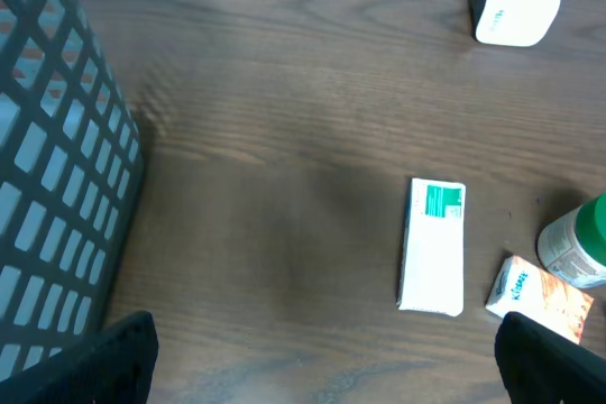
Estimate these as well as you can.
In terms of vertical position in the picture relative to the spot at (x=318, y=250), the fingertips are further down.
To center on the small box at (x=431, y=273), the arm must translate right.
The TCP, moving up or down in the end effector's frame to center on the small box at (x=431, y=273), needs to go 12.0 centimeters down.
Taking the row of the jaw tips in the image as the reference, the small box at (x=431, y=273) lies above it.
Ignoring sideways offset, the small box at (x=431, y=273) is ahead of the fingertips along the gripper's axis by 18.4 centimeters.
